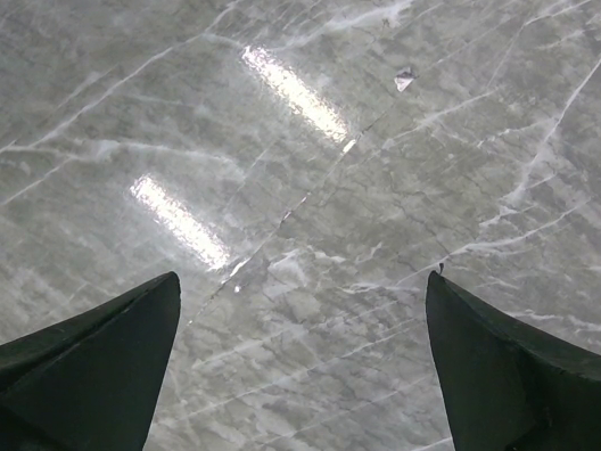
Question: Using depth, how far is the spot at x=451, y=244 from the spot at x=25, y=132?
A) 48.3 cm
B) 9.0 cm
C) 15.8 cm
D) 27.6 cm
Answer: D) 27.6 cm

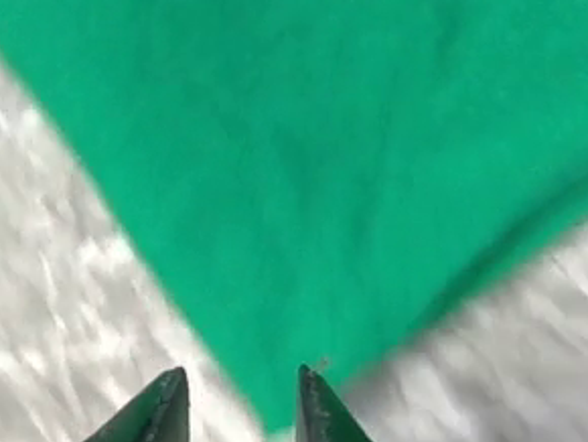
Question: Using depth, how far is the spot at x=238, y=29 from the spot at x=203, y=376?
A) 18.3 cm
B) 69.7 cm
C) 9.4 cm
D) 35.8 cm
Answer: C) 9.4 cm

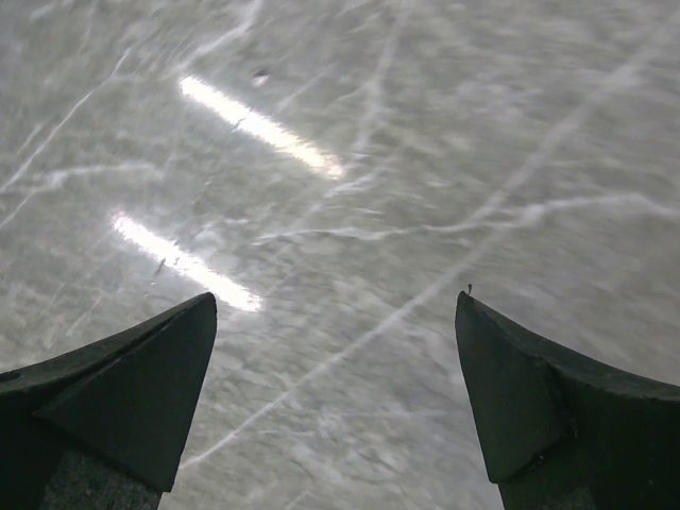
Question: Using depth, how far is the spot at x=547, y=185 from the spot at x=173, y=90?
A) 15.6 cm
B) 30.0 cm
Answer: B) 30.0 cm

